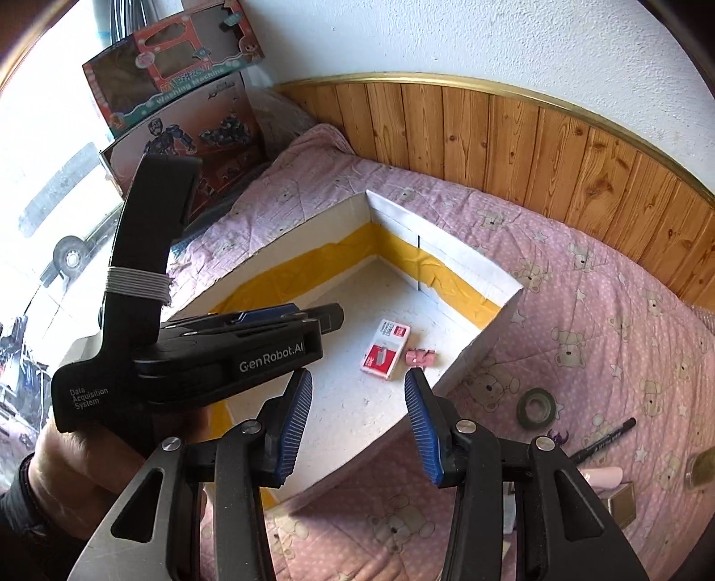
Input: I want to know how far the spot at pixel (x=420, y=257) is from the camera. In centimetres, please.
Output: 31 centimeters
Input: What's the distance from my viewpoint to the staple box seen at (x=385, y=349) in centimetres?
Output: 31 centimeters
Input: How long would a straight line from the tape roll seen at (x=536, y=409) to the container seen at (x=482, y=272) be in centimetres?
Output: 17 centimeters
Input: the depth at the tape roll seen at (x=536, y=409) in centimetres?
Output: 24 centimeters
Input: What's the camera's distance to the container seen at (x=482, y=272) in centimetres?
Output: 24 centimeters
